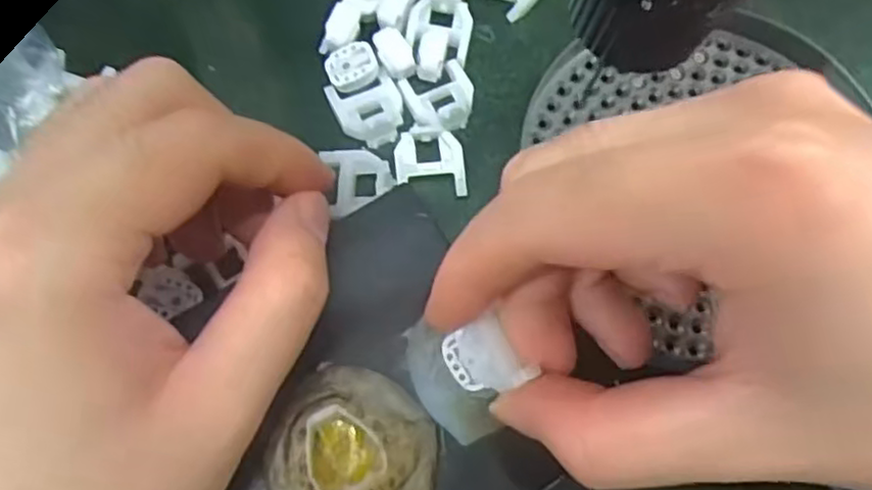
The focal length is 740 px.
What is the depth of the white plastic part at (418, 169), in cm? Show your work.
Endpoints: (394, 164), (465, 164)
Real size ≈ 2.2 cm
Size in the image = 465 - 394 = 71 px
Depth = focal length × real size / size in the image = 740 × 2.2 / 71 = 22.9 cm
